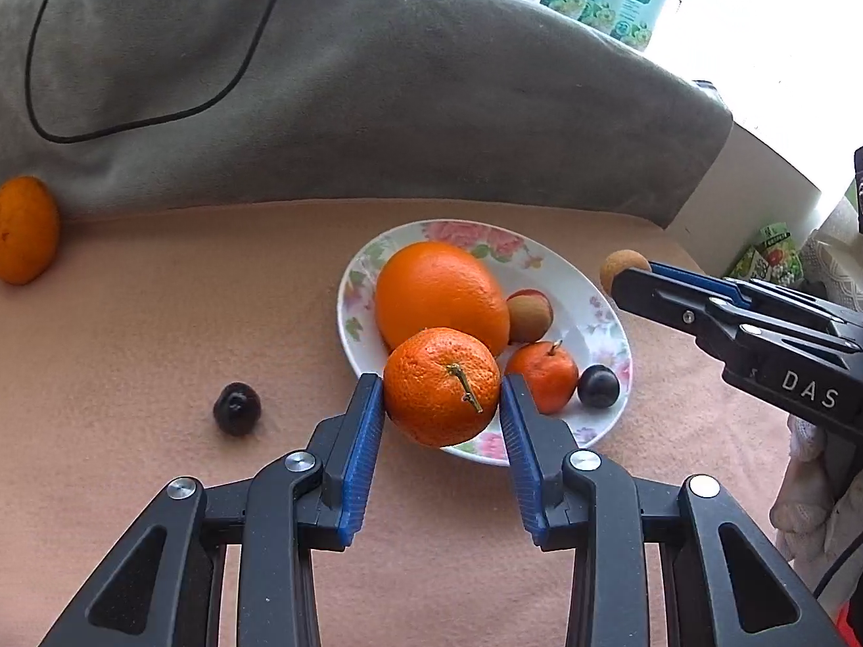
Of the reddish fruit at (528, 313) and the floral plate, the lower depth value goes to the reddish fruit.
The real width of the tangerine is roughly 3.4cm.
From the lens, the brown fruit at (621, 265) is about 16.9cm away.
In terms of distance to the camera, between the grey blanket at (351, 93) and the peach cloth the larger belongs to the grey blanket.
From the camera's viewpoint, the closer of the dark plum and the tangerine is the tangerine.
